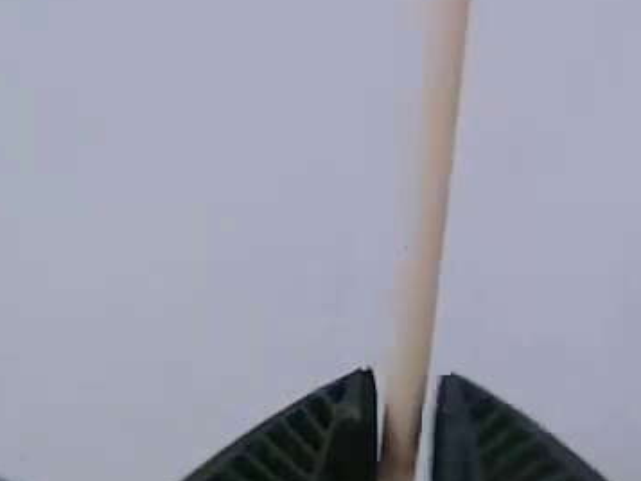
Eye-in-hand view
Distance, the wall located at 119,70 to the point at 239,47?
6.5 cm
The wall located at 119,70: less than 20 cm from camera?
No
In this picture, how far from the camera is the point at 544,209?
28.6 cm
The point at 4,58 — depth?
38.9 cm
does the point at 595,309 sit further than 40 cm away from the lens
No
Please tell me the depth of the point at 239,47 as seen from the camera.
32.2 cm
